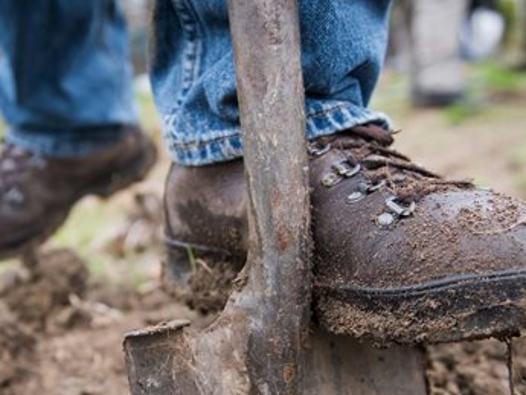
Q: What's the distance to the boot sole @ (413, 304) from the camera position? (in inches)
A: 31.8 in.
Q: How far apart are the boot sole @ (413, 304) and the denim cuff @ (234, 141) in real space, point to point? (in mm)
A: 182 mm.
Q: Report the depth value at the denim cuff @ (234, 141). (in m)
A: 0.885 m.
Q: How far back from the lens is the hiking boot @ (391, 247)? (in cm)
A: 81.9 cm.
